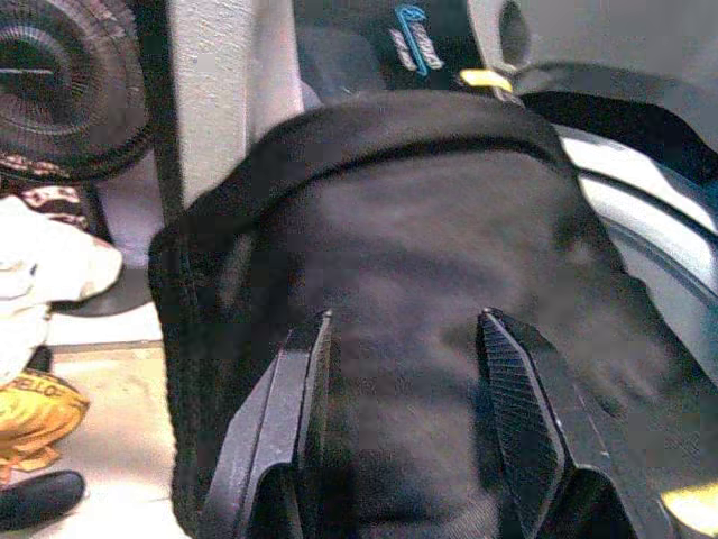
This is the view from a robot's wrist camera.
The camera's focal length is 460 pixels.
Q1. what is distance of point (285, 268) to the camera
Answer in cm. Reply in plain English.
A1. The camera sees point (285, 268) at a depth of 13.9 cm.

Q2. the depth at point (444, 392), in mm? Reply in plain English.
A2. Point (444, 392) lies at roughly 107 mm from the camera.

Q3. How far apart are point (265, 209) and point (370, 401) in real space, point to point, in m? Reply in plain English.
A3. Measured point to point, point (265, 209) and point (370, 401) are 0.077 m apart.

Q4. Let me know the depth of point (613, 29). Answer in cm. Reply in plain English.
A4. Looking through the camera, point (613, 29) is about 30.3 cm away.

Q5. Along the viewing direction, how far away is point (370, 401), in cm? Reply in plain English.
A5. The range from the camera to point (370, 401) is 10.9 cm.

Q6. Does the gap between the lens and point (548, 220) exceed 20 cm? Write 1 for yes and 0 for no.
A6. 0

